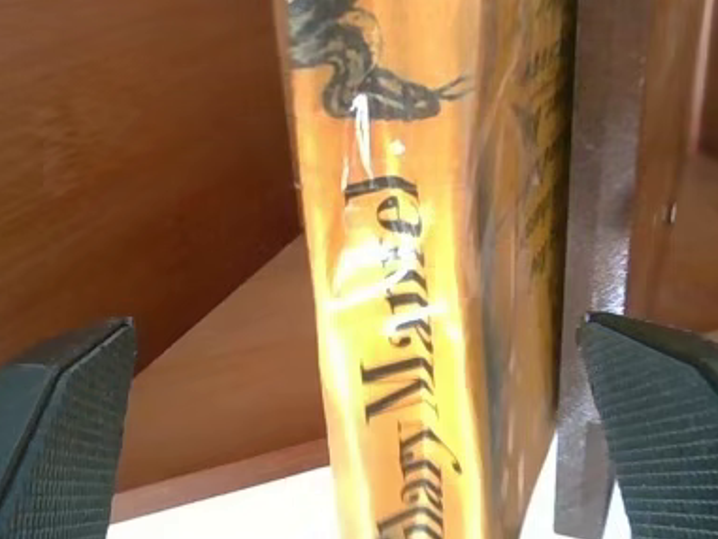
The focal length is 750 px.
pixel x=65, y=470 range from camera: 7 centimeters.
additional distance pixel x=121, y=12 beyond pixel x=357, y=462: 12 centimeters.
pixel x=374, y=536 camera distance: 11 centimeters.
